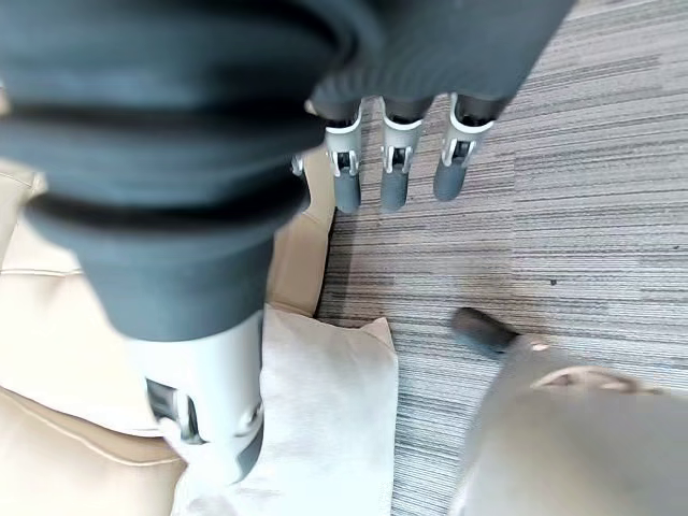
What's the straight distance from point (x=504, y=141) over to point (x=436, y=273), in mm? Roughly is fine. 296
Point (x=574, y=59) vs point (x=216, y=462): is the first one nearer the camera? no
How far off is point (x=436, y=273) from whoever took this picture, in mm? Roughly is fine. 665
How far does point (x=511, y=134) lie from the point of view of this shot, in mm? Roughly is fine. 673
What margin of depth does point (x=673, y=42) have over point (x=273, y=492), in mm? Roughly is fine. 212
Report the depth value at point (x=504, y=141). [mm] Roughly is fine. 675
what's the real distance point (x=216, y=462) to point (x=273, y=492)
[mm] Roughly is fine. 349
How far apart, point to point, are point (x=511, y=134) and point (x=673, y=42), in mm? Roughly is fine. 308
